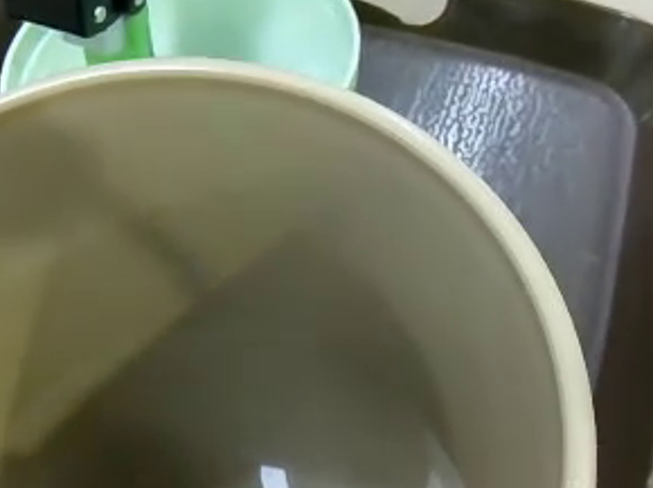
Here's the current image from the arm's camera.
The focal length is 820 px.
The surface at (347,23) further away than the surface at (97,324)? (yes/no) yes
Tell me the distance between the camera and the surface at (469,12). Measure in millimeters. 323 mm
What is the depth value of the surface at (624,95) in millimeters? 309 mm
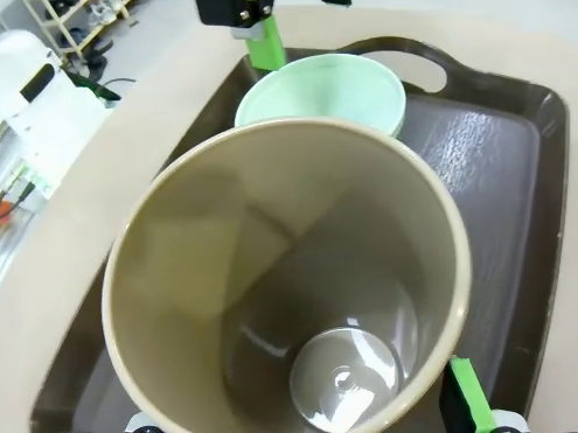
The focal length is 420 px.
The surface at (388,88) further away than the empty cup at (236,308)? (yes/no) yes
Tell me the distance between the camera and the surface at (322,379). Measure in millimeters. 193 mm
What is the depth value of the surface at (187,77) in millimeters? 440 mm
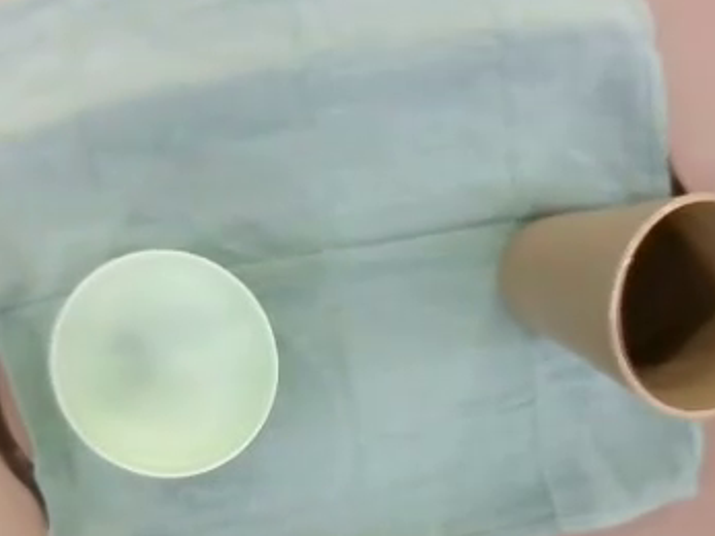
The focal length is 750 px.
Tell me the distance between the camera and the tall brown cup at (664,306). Measure in millimeters. 370 mm
What is the depth value of the pale green bowl at (163,363) in millimeters? 400 mm
